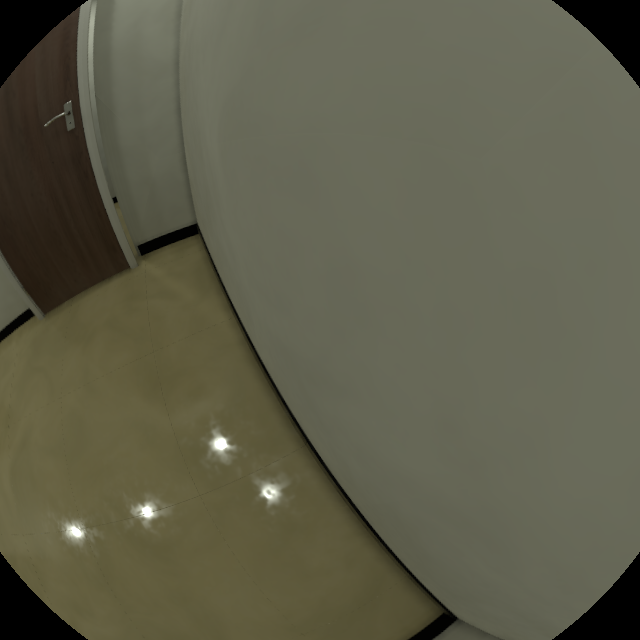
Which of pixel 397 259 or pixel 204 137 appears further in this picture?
pixel 204 137

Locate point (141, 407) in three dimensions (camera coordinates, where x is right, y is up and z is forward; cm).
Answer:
(-66.7, -32.7, 67.3)

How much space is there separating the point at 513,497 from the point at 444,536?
6.66 inches

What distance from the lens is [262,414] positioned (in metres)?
0.739

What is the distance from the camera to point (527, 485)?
0.253ft

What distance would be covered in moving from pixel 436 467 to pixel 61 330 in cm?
170.6

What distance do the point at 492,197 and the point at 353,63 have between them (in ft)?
0.344

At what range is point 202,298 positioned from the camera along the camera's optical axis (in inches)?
40.46

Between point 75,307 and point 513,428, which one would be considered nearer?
point 513,428

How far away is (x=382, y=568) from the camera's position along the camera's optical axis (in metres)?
0.428

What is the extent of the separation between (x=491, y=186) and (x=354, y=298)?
0.123m

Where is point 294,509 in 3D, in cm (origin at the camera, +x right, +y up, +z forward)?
(-7.6, -56.8, 55.4)

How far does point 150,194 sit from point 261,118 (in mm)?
1326

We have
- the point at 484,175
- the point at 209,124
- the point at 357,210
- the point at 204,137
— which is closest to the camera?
the point at 484,175

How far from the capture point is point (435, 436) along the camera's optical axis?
0.477 feet

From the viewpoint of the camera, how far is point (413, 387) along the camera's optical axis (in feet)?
0.496

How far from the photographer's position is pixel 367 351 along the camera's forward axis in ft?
0.612

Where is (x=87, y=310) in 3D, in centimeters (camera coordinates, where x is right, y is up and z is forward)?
(-132.5, 5.4, 89.6)

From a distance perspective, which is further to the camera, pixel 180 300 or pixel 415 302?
pixel 180 300

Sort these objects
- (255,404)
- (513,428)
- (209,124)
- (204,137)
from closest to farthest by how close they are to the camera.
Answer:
(513,428), (209,124), (204,137), (255,404)

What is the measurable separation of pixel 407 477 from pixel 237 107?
0.488m

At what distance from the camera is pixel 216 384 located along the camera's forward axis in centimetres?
78.4

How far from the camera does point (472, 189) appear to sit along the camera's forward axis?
0.070m
